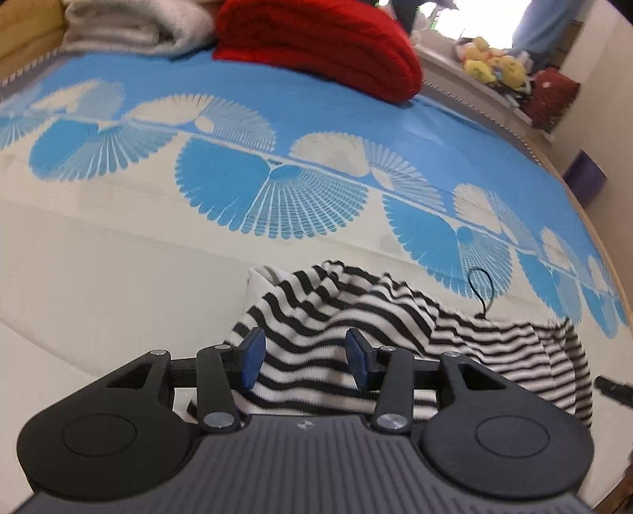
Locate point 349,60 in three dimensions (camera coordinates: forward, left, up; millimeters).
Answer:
(616, -106, 524)

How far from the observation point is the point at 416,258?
37.5 centimetres

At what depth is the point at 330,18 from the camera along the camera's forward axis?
0.512 meters

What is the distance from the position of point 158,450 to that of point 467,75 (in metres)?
1.473

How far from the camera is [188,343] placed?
23.5 cm

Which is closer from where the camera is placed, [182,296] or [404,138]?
[182,296]

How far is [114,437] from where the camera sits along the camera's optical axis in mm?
45

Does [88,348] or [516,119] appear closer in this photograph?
[88,348]

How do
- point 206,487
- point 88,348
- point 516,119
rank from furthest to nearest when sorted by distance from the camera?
point 516,119 → point 88,348 → point 206,487

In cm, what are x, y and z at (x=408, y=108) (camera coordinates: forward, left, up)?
(72.4, -29.1, 44.6)

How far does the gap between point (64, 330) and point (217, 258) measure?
0.584ft

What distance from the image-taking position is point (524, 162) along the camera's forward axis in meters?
0.846

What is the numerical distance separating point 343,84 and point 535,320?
0.719 m

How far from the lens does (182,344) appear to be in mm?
232

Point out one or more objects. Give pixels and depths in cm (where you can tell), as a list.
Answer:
- small black-and-white striped garment [356,316]
- folded red blanket [328,42]: 57.7 cm

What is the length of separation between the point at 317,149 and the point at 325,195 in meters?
0.115

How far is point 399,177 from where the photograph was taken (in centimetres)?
48.2

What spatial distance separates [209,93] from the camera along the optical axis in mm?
491
